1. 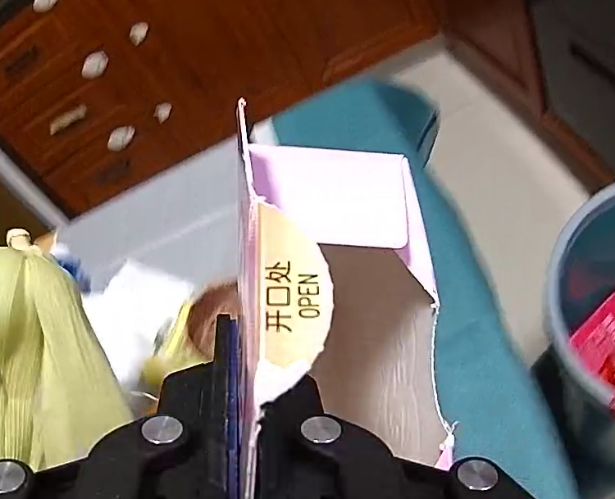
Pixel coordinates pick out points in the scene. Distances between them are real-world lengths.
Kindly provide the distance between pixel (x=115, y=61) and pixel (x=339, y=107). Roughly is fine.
The estimated distance from pixel (x=339, y=107) to pixel (x=115, y=61) is 84 cm.
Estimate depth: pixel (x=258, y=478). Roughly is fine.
Along the camera's viewing axis, pixel (x=258, y=478) is 8 cm out.
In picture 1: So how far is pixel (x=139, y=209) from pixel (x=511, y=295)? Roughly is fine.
Going straight from pixel (x=139, y=209) to pixel (x=511, y=295) covers 66 cm.
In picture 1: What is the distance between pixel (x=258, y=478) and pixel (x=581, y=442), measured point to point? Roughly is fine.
Going straight from pixel (x=258, y=478) to pixel (x=581, y=442) covers 61 cm.
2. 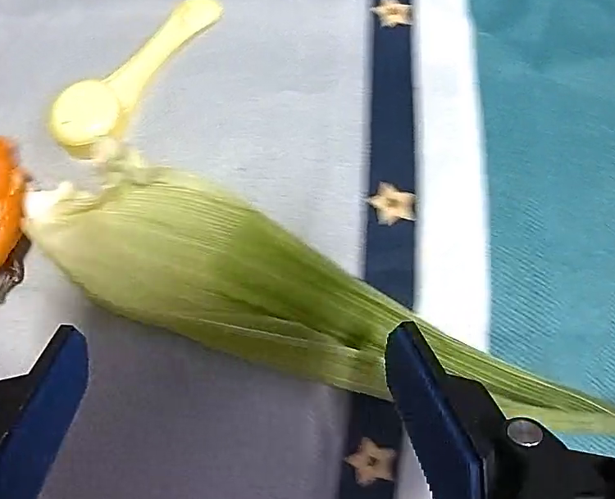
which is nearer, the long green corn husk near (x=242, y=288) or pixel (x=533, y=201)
Between the long green corn husk near (x=242, y=288) and pixel (x=533, y=201), the one that comes first in depth is the long green corn husk near (x=242, y=288).
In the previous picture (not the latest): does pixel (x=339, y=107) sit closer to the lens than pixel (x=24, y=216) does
yes
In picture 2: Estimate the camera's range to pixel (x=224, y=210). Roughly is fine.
From the lens, pixel (x=224, y=210) is about 15 cm away.
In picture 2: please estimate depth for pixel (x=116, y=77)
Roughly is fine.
Along the camera's viewing axis, pixel (x=116, y=77) is 19 cm out.
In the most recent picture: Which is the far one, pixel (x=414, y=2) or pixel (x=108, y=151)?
From the camera's viewpoint, the farther of pixel (x=414, y=2) and pixel (x=108, y=151) is pixel (x=414, y=2).
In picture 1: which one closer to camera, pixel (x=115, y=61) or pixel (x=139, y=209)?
Of pixel (x=115, y=61) and pixel (x=139, y=209), the one in front from the camera's view is pixel (x=139, y=209).
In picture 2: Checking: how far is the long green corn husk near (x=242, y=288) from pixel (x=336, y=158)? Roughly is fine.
As the crow flies, the long green corn husk near (x=242, y=288) to pixel (x=336, y=158) is 6 cm.
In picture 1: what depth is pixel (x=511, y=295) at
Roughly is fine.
The z-distance from the camera to pixel (x=511, y=295) is 88 cm.
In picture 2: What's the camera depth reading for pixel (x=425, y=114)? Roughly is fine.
The distance between the lens and pixel (x=425, y=114) is 19 cm.
